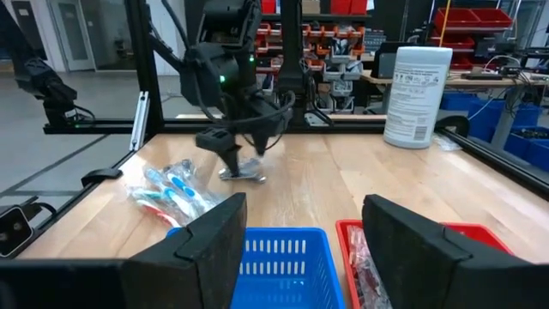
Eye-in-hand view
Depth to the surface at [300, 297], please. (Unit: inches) 10.5
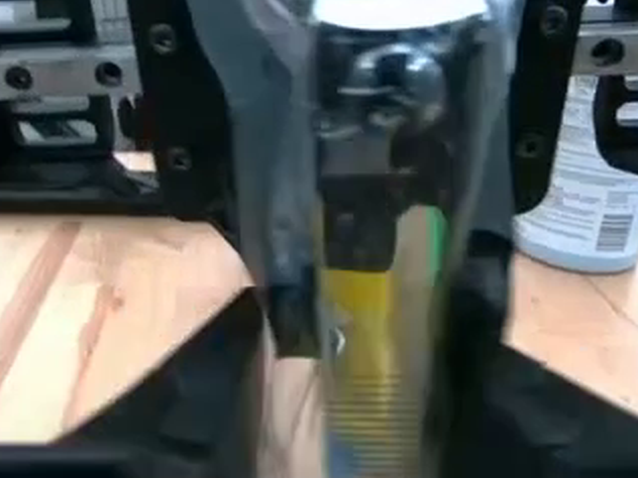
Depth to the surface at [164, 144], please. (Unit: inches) 5.0
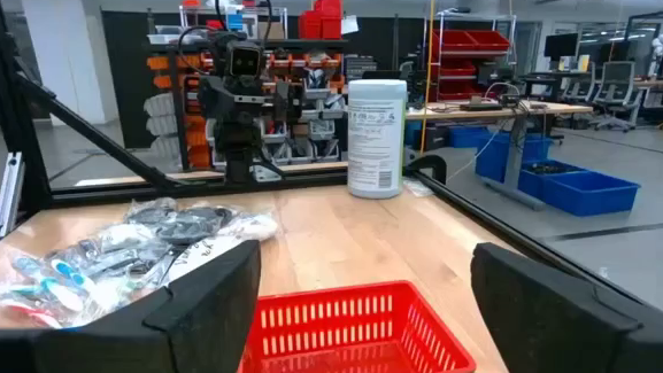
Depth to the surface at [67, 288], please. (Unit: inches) 15.3
